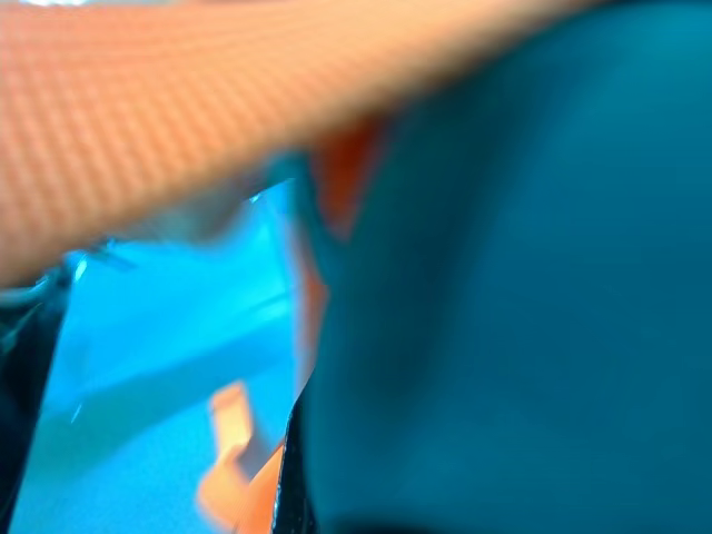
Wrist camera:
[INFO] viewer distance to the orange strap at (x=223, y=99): 2.1 inches
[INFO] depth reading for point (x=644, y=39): 2.5 inches
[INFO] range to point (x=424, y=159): 2.7 inches
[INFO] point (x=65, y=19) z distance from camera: 2.1 inches
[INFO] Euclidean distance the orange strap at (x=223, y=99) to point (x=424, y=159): 1.3 inches
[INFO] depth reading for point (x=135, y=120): 2.1 inches
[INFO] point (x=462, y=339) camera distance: 2.5 inches
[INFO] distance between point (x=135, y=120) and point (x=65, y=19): 0.7 inches
